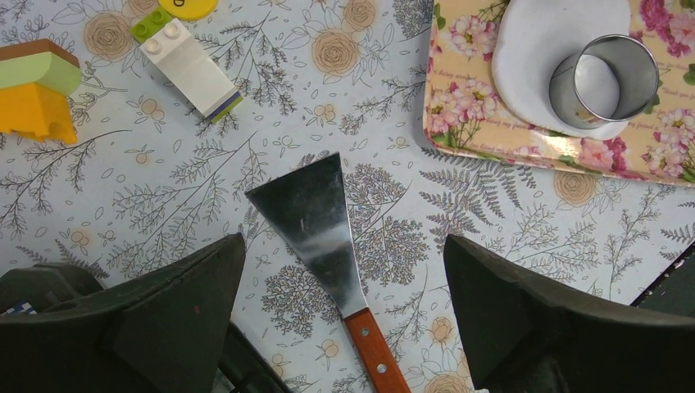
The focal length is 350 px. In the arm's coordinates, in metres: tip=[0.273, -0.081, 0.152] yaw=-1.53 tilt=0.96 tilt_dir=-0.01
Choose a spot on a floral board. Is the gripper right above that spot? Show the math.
Floral board: at (474, 128)
Spot straight below the gripper: (334, 237)
Offset right in the image ≈ 0.119 m
Offset up in the image ≈ 0.092 m
Image right, in the arm's axes = (cos(yaw), sin(yaw)) = (cos(-1.53), sin(-1.53)) = (0.041, -0.999)
Image up, in the arm's axes = (-sin(yaw), cos(yaw)) = (0.999, 0.041)
Move = offset right × image right + offset up × image up = 0.119 × (0.041, -0.999) + 0.092 × (0.999, 0.041) = (0.097, -0.115) m
Target = tip + move = (0.273, -0.081) + (0.097, -0.115) = (0.370, -0.196) m
Distance to move = √(0.097² + (-0.115)²) = 0.150 m
Lined up (within 0.02 m)? 0.150 ≥ 0.02, so no
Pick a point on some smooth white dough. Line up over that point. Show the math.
Smooth white dough: at (548, 29)
Spot straight below the gripper: (334, 237)
Offset right in the image ≈ 0.180 m
Offset up in the image ≈ 0.176 m
Image right, in the arm's axes = (cos(yaw), sin(yaw)) = (cos(-1.53), sin(-1.53)) = (0.041, -0.999)
Image up, in the arm's axes = (-sin(yaw), cos(yaw)) = (0.999, 0.041)
Move = offset right × image right + offset up × image up = 0.180 × (0.041, -0.999) + 0.176 × (0.999, 0.041) = (0.183, -0.173) m
Target = tip + move = (0.273, -0.081) + (0.183, -0.173) = (0.456, -0.254) m
Distance to move = √(0.183² + (-0.173)²) = 0.252 m
Lined up already (within 0.02 m)? 0.252 ≥ 0.02, so no
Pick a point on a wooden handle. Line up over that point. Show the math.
Wooden handle: at (382, 368)
Spot straight below the gripper: (334, 237)
Offset right in the image ≈ 0.037 m
Offset up in the image ≈ -0.102 m
Image right, in the arm's axes = (cos(yaw), sin(yaw)) = (cos(-1.53), sin(-1.53)) = (0.041, -0.999)
Image up, in the arm's axes = (-sin(yaw), cos(yaw)) = (0.999, 0.041)
Move = offset right × image right + offset up × image up = 0.037 × (0.041, -0.999) + (-0.102) × (0.999, 0.041) = (-0.100, -0.041) m
Target = tip + move = (0.273, -0.081) + (-0.100, -0.041) = (0.173, -0.122) m
Distance to move = √((-0.100)² + (-0.041)²) = 0.108 m
Lined up already (within 0.02 m)? 0.108 ≥ 0.02, so no
